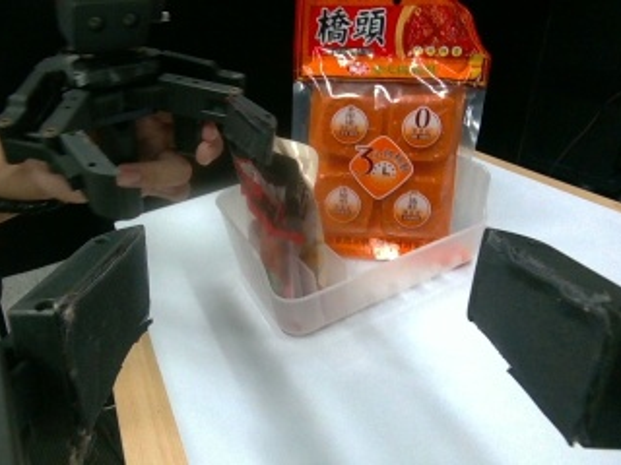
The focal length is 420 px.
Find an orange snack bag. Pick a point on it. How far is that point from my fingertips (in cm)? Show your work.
Where the fingertips would meet: pixel (300, 256), depth ≈ 11.2 cm
Orange snack bag: pixel (392, 55), depth ≈ 40.3 cm
Forward = object depth - fingertip depth = 40.3 - 11.2 = 29.1 cm
Right of the fingertips ≈ 11.2 cm
Down from the fingertips ≈ -17.6 cm
Distance = √(forward² + right² + down²) = √(29.1² + 11.2² + (-17.6)²) = 35.8 cm
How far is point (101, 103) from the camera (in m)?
0.22
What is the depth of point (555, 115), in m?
1.36
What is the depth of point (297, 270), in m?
0.35
